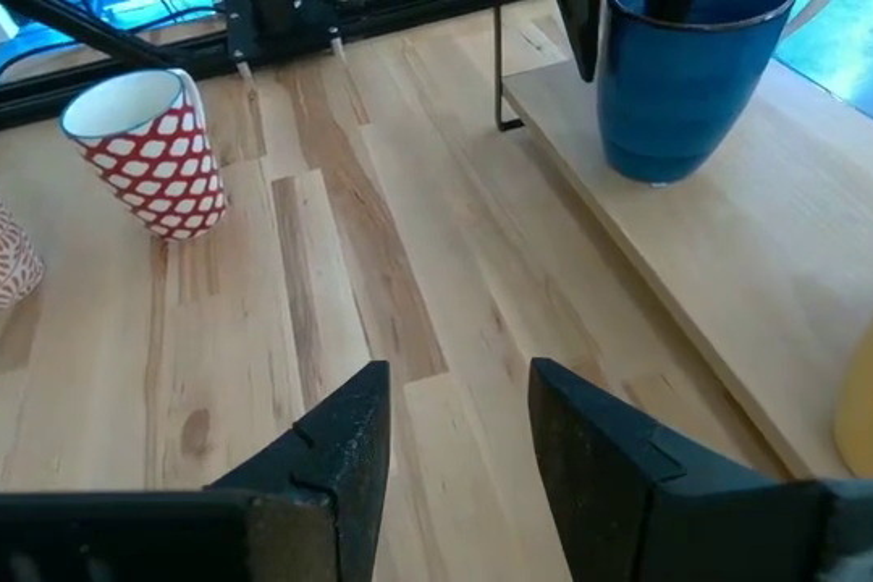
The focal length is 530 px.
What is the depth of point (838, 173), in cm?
31.2
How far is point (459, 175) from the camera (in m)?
0.426
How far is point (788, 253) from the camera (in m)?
0.280
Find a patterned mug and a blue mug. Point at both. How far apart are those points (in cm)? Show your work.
Patterned mug: pixel (149, 160), depth ≈ 35.0 cm
Blue mug: pixel (687, 47), depth ≈ 25.0 cm
Offset across the image ≈ 31.0 cm
Depth offset = 35.0 − 25.0 = 10.0 cm
Straight-line distance = √(offset across the image² + depth offset²) = √(31.0² + 10.0²) = 32.6 cm
